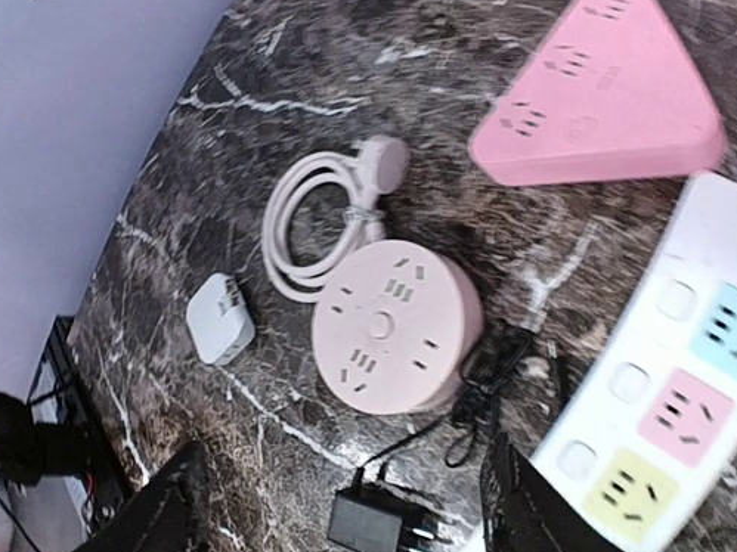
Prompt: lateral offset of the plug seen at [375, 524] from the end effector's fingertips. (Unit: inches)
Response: 0.7 in to the right

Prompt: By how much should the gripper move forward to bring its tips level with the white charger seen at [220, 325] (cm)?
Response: 24.3 cm

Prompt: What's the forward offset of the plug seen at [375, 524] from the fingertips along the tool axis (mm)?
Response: 83 mm

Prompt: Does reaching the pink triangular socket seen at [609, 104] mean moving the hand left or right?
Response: Right

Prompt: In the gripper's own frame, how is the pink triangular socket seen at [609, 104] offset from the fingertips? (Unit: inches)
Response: 5.0 in to the right, then 1.5 in up, then 6.2 in forward

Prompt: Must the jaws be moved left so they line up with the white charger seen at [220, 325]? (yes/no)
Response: Yes

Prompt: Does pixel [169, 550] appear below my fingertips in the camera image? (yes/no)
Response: Yes

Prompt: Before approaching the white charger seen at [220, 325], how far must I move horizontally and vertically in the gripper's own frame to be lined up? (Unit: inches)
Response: 3.8 in to the left, then 6.3 in down

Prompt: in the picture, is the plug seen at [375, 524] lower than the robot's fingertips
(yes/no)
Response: Yes

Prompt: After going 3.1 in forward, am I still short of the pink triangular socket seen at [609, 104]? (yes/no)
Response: Yes

